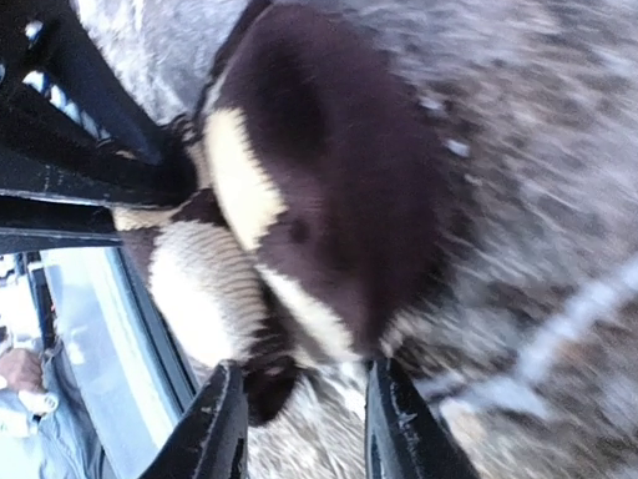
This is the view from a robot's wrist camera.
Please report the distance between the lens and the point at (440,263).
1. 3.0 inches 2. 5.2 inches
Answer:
1
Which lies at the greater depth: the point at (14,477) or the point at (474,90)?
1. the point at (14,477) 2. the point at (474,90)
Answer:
1
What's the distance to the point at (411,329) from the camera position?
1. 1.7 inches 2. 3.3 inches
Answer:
2
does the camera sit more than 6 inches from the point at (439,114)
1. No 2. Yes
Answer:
1
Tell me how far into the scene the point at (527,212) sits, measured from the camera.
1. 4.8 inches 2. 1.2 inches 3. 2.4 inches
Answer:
3
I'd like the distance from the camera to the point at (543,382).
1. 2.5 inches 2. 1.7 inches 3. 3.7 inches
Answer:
1
